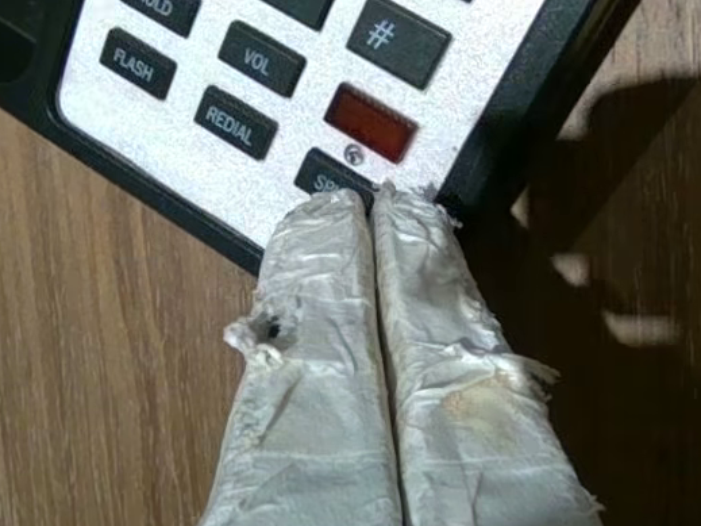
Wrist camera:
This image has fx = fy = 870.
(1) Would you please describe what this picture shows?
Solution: Two gripper fingers wrapped in worn, whitish tape reach over the corner of a black and silver telephone keypad lying on a wood-grain surface.
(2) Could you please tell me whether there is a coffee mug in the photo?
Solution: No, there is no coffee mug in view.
(3) Estimate the camera's range to the surface at column 439, row 235. Reply in plain English.
Solution: Maybe 0.11 metres.
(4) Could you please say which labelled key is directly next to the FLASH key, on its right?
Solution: The VOL key.
